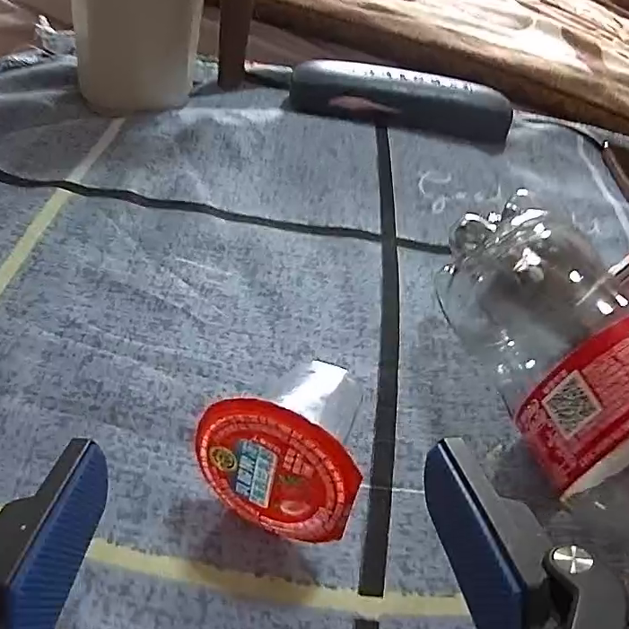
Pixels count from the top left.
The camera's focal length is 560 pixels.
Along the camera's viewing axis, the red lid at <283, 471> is 133mm out.
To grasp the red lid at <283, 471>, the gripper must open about 44mm.
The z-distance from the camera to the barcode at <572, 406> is 136mm.
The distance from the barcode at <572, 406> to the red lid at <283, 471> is 83mm.
